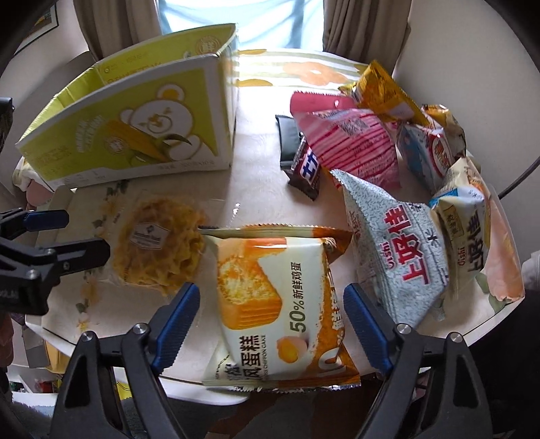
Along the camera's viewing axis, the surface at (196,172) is 19.7 centimetres out.
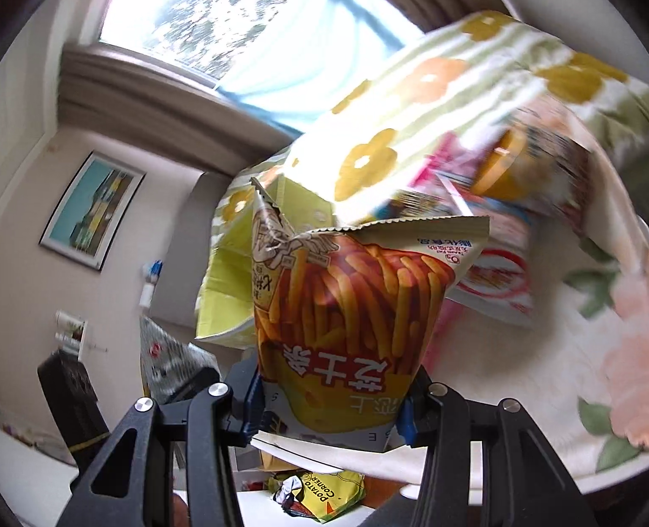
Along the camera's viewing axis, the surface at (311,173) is 102.7 centimetres out.
